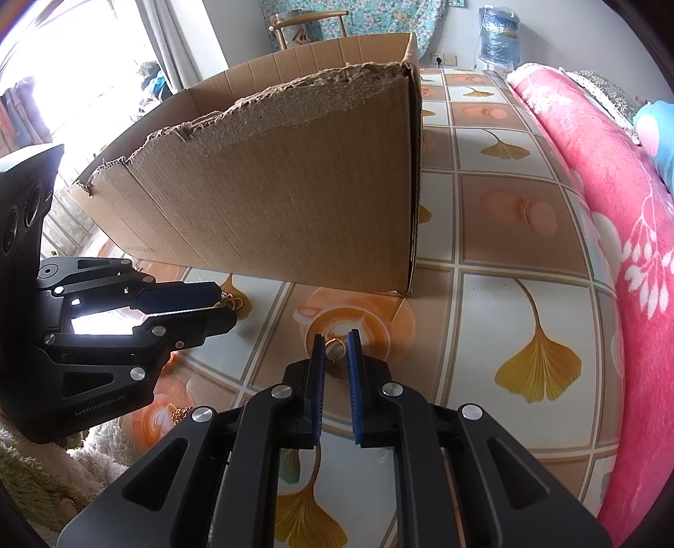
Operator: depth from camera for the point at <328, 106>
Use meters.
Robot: 0.060 meters
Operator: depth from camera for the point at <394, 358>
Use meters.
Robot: 0.124 meters
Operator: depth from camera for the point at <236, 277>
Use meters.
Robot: 0.177 meters
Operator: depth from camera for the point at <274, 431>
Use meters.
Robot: 0.065 meters
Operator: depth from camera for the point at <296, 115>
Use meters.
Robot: 0.065 meters
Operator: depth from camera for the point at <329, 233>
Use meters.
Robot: 0.111 meters
